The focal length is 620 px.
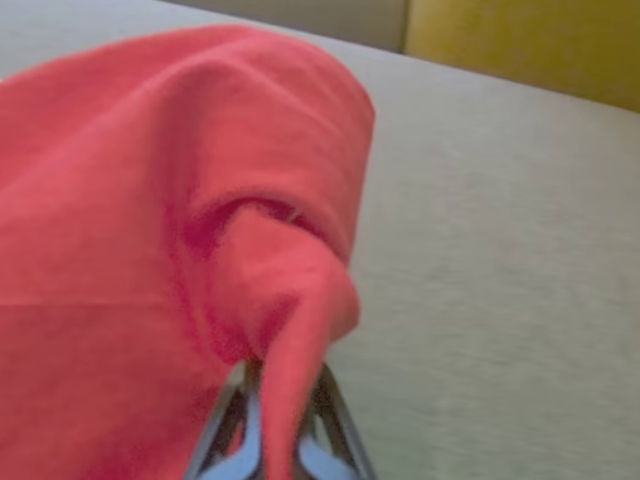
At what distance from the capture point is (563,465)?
187 millimetres

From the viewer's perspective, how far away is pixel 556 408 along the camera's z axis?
204 millimetres

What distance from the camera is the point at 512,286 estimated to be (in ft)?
0.80

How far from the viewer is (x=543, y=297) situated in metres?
0.24

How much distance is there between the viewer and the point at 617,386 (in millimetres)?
219

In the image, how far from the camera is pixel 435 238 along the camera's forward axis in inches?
9.92

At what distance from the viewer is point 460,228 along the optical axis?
0.859 ft

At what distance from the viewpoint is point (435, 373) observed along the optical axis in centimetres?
20.0
